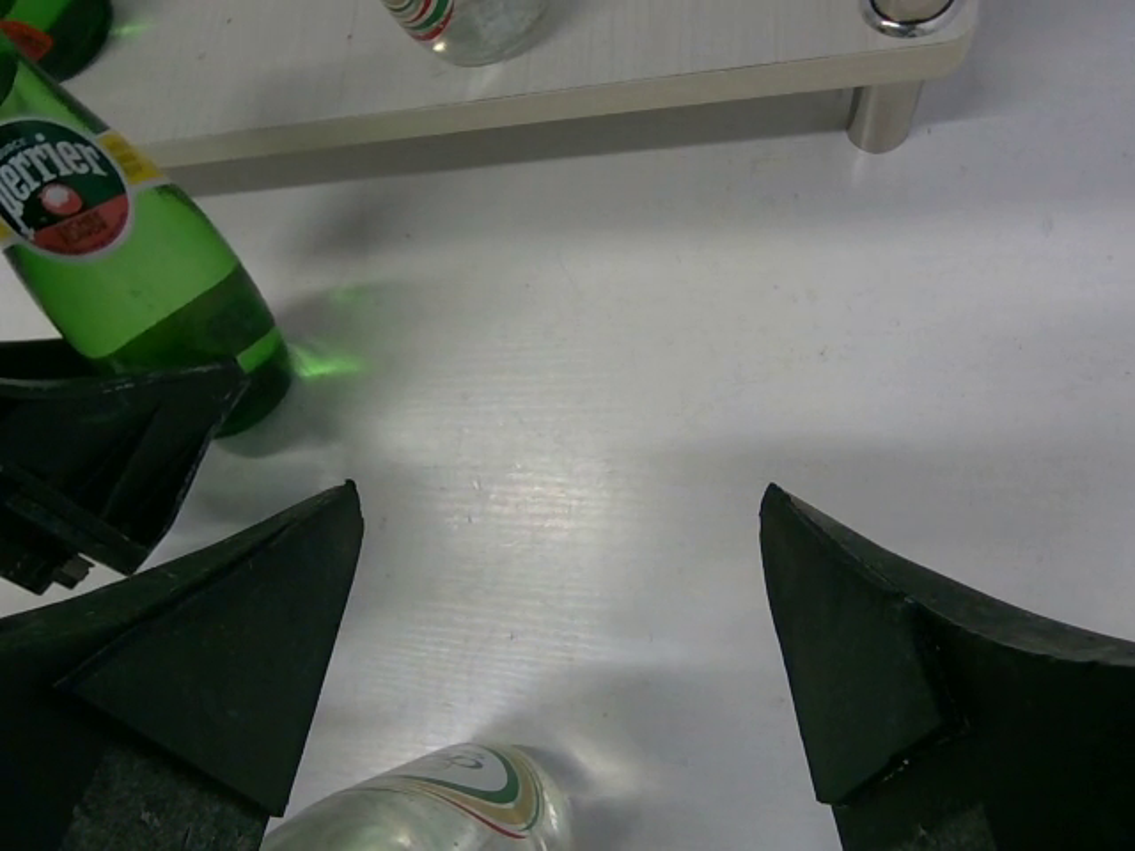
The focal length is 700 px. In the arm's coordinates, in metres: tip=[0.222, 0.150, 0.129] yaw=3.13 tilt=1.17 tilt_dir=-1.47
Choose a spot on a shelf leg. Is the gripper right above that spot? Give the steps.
Shelf leg: at (880, 107)
Going straight down, the gripper lands at: (657, 557)
Error right in the image ≈ 0.094 m
Error up in the image ≈ 0.166 m
Image right, in the arm's axes = (cos(yaw), sin(yaw)) = (cos(3.13), sin(3.13)) = (-1.000, 0.012)
Image up, in the arm's axes = (-sin(yaw), cos(yaw)) = (-0.012, -1.000)
Move = error right * image right + error up * image up = 0.094 * (-1.000, 0.012) + 0.166 * (-0.012, -1.000) = (-0.096, -0.165) m
Goal = tip + move = (0.222, 0.150) + (-0.096, -0.165) = (0.126, -0.015) m
Distance to move = sqrt((-0.096)^2 + (-0.165)^2) = 0.191 m
Lined up (within 0.02 m)? 0.191 >= 0.02, so no
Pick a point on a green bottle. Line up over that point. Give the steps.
Green bottle: at (61, 34)
Going straight down, the gripper lands at: (657, 557)
Error right in the image ≈ -0.246 m
Error up in the image ≈ 0.225 m
Image right, in the arm's axes = (cos(yaw), sin(yaw)) = (cos(3.13), sin(3.13)) = (-1.000, 0.012)
Image up, in the arm's axes = (-sin(yaw), cos(yaw)) = (-0.012, -1.000)
Move = error right * image right + error up * image up = -0.246 * (-1.000, 0.012) + 0.225 * (-0.012, -1.000) = (0.243, -0.228) m
Goal = tip + move = (0.222, 0.150) + (0.243, -0.228) = (0.465, -0.078) m
Distance to move = sqrt(0.243^2 + (-0.228)^2) = 0.333 m
Lined up before moving (within 0.02 m)? 0.333 >= 0.02, so no
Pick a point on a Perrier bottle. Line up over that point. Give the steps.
Perrier bottle: at (119, 257)
Going straight down, the gripper lands at: (657, 557)
Error right in the image ≈ -0.155 m
Error up in the image ≈ 0.089 m
Image right, in the arm's axes = (cos(yaw), sin(yaw)) = (cos(3.13), sin(3.13)) = (-1.000, 0.012)
Image up, in the arm's axes = (-sin(yaw), cos(yaw)) = (-0.012, -1.000)
Move = error right * image right + error up * image up = -0.155 * (-1.000, 0.012) + 0.089 * (-0.012, -1.000) = (0.154, -0.091) m
Goal = tip + move = (0.222, 0.150) + (0.154, -0.091) = (0.376, 0.059) m
Distance to move = sqrt(0.154^2 + (-0.091)^2) = 0.179 m
Lined up before moving (within 0.02 m)? 0.179 >= 0.02, so no
